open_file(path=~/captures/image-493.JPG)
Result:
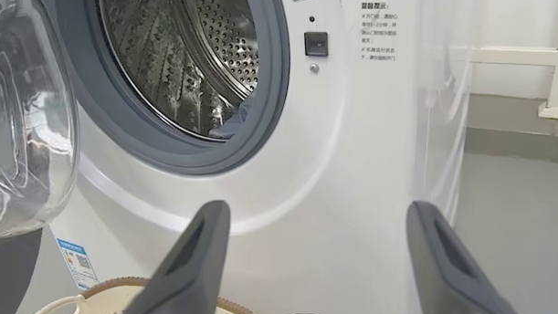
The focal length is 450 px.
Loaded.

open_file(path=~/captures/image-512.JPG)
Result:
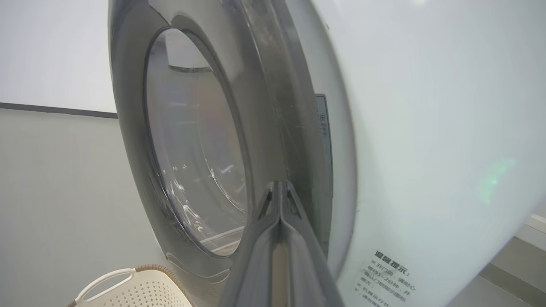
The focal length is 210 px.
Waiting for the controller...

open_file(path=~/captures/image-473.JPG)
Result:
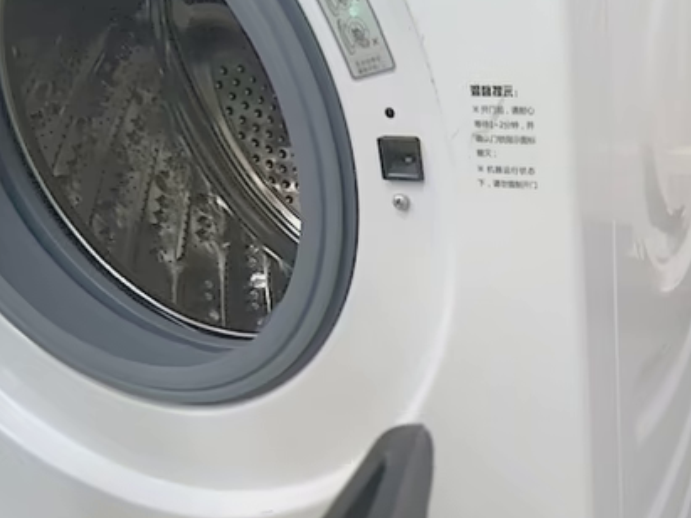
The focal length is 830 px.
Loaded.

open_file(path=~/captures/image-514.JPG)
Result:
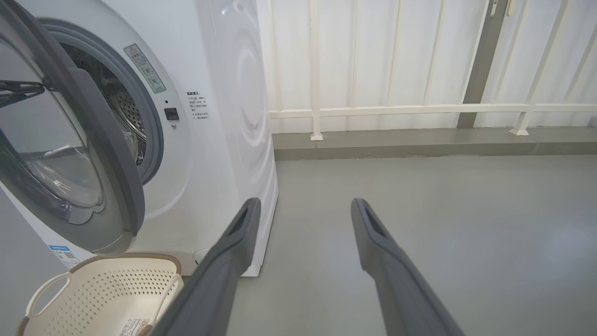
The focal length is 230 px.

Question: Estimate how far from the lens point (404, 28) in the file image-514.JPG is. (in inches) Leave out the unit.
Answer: 38.7

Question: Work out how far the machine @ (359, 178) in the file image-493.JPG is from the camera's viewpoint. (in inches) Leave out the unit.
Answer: 15.9

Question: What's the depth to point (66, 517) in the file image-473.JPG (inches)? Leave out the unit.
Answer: 24.8

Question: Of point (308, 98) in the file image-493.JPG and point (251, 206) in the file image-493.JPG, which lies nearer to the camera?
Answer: point (308, 98) in the file image-493.JPG

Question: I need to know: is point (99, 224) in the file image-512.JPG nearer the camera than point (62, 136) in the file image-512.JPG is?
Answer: yes

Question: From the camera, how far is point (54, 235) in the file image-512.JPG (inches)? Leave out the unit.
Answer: 24.0

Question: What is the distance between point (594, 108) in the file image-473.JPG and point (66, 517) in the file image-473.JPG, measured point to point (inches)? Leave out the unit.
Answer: 18.9

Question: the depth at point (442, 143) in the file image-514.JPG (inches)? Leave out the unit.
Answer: 42.8

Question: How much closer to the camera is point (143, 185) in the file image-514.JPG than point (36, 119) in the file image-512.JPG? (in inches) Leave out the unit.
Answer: 26.3

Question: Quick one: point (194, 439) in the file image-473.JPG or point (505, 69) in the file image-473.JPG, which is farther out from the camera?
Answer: point (194, 439) in the file image-473.JPG

